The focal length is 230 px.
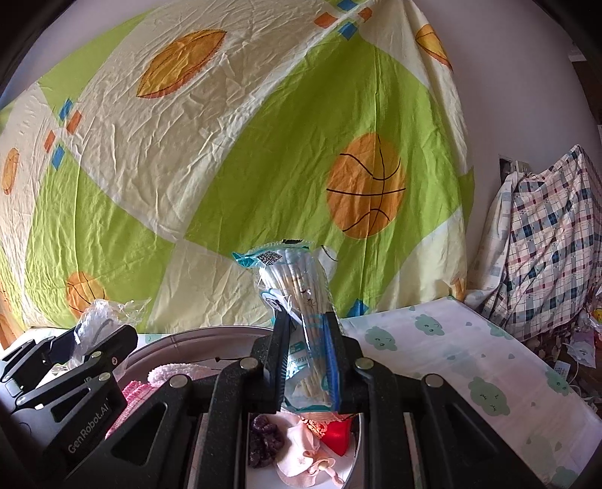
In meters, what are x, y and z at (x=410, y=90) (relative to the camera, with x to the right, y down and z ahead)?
(0.184, -0.290, 0.288)

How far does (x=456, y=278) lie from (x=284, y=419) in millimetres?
369

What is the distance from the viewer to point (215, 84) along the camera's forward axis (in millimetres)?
247

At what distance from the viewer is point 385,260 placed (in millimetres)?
374

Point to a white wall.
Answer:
(526, 94)

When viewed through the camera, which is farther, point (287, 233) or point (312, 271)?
point (287, 233)

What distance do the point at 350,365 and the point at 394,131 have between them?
14.31 inches

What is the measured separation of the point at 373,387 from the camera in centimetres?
6.5

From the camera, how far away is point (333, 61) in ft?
0.856

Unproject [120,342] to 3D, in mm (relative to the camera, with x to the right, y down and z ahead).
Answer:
(-120, 55, 109)

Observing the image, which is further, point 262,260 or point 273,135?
point 273,135

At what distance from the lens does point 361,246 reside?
364 millimetres

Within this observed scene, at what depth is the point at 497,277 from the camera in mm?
365

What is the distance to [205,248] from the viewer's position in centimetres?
33.3

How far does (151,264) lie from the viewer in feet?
1.032

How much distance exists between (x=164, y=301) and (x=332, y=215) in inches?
12.63

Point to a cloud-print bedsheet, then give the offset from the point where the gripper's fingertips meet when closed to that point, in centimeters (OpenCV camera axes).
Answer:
(470, 361), offset (22.6, 10.3, 10.2)

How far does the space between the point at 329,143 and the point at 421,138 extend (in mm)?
161

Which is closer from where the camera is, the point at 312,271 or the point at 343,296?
the point at 312,271
